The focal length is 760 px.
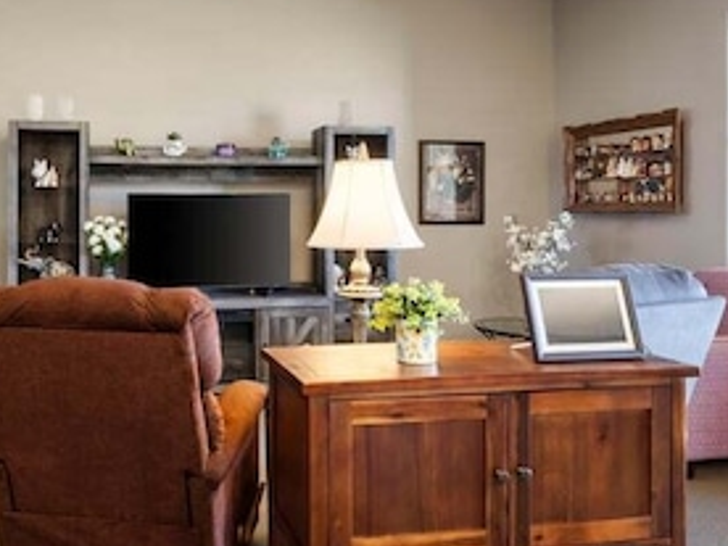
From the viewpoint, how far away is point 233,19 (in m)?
5.35

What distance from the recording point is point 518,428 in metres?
1.96

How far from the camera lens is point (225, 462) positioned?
2274 mm

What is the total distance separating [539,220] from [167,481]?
15.4 ft

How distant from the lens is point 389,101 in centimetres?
587

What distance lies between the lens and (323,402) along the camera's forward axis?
177cm

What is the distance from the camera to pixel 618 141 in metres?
5.71

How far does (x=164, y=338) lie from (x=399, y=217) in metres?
0.78

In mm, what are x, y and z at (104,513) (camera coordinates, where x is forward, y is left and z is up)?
(2323, 809, -738)

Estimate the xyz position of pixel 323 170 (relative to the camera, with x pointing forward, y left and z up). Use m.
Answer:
(5.42, 0.31, 0.74)

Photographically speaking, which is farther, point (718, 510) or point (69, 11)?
point (69, 11)

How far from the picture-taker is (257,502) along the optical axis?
114 inches

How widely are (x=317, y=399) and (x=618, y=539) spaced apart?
2.77 ft

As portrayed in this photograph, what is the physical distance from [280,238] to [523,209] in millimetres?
2086

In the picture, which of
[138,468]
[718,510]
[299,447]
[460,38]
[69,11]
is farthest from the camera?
[460,38]

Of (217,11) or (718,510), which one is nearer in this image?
(718,510)

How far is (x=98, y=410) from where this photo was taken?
7.04ft

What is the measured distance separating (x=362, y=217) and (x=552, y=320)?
1.92 ft

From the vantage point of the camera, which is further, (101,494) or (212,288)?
(212,288)

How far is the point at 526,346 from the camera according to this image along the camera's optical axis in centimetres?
221

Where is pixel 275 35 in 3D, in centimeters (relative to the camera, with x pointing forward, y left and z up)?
(548, 66, 177)

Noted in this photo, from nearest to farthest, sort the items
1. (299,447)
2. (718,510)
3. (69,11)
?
(299,447)
(718,510)
(69,11)

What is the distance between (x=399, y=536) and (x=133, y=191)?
12.7ft
